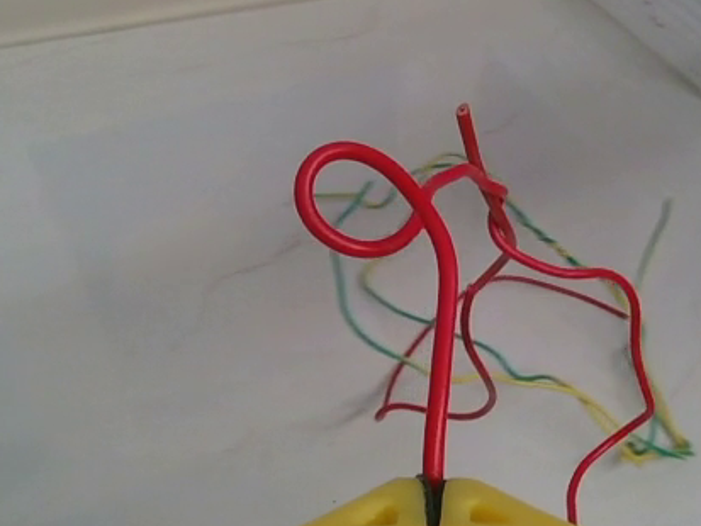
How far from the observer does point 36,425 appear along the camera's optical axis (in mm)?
358

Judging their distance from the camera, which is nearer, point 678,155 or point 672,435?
point 672,435

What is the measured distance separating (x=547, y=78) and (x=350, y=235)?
268mm

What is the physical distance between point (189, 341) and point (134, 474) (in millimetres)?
80

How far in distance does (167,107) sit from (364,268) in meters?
0.213

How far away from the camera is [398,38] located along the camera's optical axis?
614 millimetres

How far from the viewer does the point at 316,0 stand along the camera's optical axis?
2.130ft

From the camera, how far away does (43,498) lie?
1.097 ft

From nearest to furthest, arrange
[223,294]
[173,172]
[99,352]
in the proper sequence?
[99,352] → [223,294] → [173,172]

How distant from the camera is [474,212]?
1.561 ft

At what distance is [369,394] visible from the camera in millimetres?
379

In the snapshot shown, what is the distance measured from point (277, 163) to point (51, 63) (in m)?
0.209

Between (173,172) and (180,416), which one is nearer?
(180,416)

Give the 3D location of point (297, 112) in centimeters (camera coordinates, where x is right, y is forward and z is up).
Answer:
(-4.0, 53.5, 11.8)

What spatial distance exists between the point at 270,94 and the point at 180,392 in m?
0.272

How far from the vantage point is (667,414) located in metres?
0.377

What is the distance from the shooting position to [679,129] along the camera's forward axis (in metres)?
0.558

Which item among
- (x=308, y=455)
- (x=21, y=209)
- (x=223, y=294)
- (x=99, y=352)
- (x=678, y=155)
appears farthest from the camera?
(x=678, y=155)

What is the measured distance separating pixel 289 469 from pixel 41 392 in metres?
0.138

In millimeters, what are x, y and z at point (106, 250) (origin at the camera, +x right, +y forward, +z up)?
(-151, 435, 8)

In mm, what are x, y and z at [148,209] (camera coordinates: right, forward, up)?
(-132, 459, 35)

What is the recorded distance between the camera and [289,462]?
13.82 inches

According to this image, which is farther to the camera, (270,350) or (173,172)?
(173,172)
